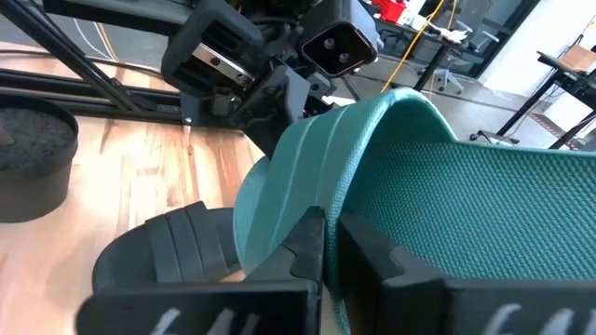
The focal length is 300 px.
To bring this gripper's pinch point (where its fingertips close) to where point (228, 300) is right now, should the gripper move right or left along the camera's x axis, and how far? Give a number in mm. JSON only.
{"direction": "left", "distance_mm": 19}

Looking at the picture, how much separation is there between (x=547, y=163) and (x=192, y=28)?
0.636ft

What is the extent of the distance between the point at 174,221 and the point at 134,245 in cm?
4.9

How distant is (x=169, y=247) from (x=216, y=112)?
0.976 ft

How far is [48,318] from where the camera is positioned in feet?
0.93

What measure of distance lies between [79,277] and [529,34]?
18.428ft

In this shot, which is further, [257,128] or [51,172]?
[51,172]

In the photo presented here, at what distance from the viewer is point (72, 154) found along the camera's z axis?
1.078 feet

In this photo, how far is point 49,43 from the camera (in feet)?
1.30

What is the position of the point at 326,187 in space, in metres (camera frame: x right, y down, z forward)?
(0.008, 0.007, 0.106)

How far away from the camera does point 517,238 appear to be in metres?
0.13

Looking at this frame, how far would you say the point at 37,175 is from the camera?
301 mm

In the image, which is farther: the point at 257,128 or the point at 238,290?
the point at 257,128

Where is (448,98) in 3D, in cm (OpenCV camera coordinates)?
(185.0, -89.6, 384.6)

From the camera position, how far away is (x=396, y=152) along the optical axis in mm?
156

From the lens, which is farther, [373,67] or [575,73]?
[373,67]

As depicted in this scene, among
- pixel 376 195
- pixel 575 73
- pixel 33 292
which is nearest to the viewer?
pixel 376 195

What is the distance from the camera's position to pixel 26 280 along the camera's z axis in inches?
11.74

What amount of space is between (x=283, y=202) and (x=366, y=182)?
0.186 feet

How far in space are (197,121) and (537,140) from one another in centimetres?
430.9

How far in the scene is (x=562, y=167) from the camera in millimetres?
124

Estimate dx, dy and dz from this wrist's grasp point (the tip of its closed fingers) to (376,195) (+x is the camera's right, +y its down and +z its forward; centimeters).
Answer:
(2.8, -0.4, 5.1)

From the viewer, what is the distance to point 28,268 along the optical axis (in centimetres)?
30.7

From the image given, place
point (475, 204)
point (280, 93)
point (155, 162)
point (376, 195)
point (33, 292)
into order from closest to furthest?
point (475, 204)
point (376, 195)
point (280, 93)
point (33, 292)
point (155, 162)

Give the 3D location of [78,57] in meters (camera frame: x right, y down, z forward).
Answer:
(-0.321, -0.158, 0.423)

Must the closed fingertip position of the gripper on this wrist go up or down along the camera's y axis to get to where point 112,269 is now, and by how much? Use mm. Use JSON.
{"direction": "down", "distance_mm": 87}

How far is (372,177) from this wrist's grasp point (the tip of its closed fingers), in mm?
60
